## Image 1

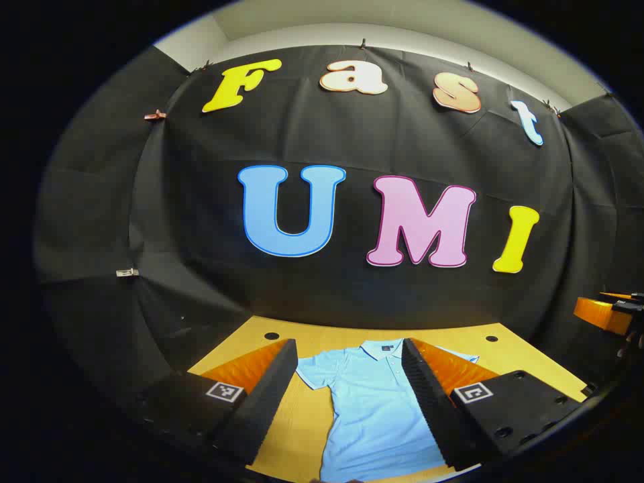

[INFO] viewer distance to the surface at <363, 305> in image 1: 0.708 m
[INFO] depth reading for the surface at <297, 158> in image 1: 0.615 m
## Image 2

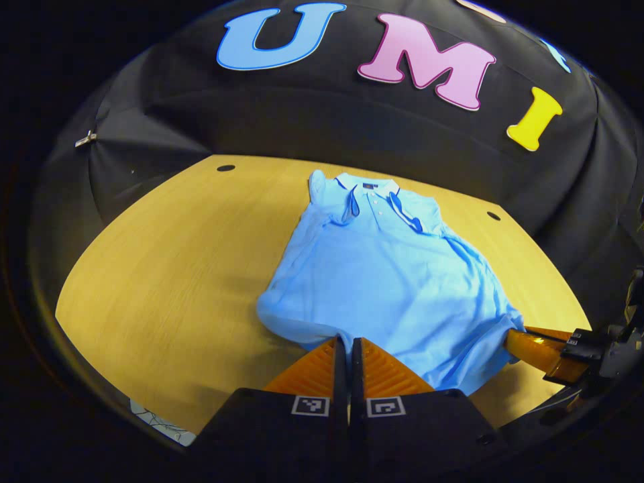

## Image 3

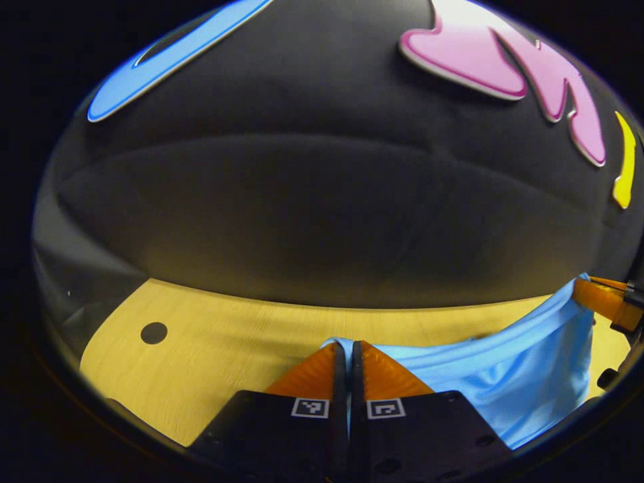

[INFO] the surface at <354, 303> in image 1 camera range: 0.710 m
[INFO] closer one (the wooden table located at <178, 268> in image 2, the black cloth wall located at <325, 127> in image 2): The wooden table
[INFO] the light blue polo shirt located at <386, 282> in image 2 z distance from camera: 0.271 m
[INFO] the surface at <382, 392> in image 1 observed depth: 0.395 m
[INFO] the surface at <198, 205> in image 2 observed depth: 0.384 m
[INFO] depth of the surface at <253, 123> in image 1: 0.614 m
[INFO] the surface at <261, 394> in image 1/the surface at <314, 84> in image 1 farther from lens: The surface at <314, 84> in image 1
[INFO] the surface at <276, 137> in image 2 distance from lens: 0.557 m
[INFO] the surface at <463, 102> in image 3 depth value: 0.095 m
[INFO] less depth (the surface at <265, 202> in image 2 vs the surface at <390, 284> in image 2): The surface at <390, 284> in image 2
